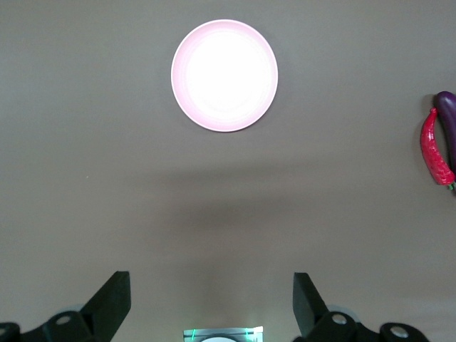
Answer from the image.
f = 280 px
[request] Would moving the gripper 20 cm in its pointing direction leave it still before the pink plate near <224, 69>?
[A] Yes [B] No
[reply] A
[request] Looking through the wrist camera, do I go up or down to face the pink plate near <224, 69> head-on?
[A] down [B] up
[reply] B
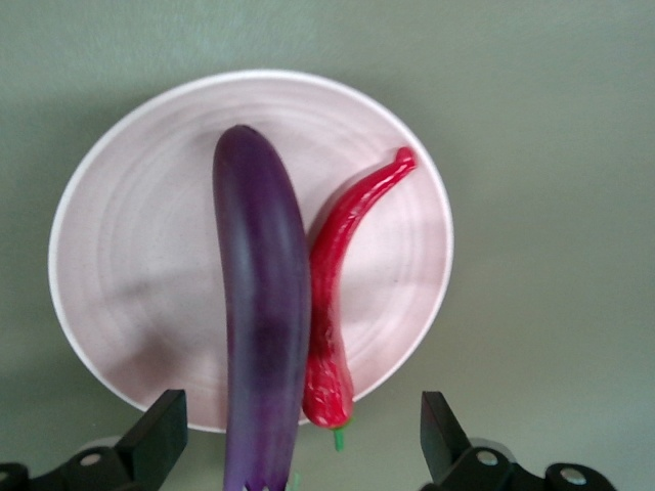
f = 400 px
[request] Would moving the gripper 2 cm in its pointing direction leave it still before the red chili pepper near <329, 396>?
[A] Yes [B] No
[reply] A
[request] Looking through the wrist camera, do I go up or down to face the plate near <135, 275> head-on?
[A] up [B] down
[reply] A
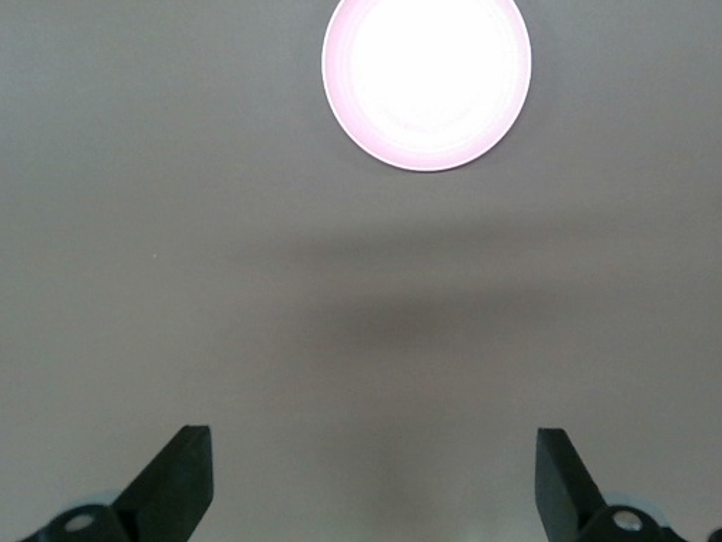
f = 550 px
[request] Would moving the gripper 20 cm in its pointing direction leave it still before the pink plate near <426, 55>?
[A] Yes [B] No
[reply] A
[request] Looking through the wrist camera, do I go up or down to face the pink plate near <426, 55> head-on?
[A] up [B] down
[reply] A
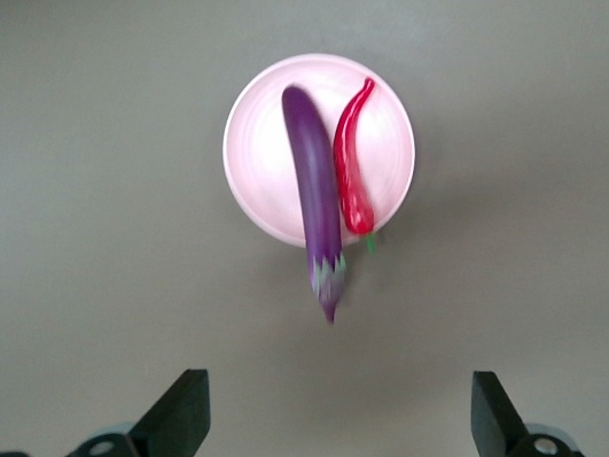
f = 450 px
[request] Would moving the gripper 10 cm in its pointing direction leave it still before the purple eggplant near <310, 141>?
[A] No [B] Yes
[reply] B
[request] Looking through the wrist camera, do I go up or down to face the purple eggplant near <310, 141> head-on?
[A] down [B] up
[reply] B
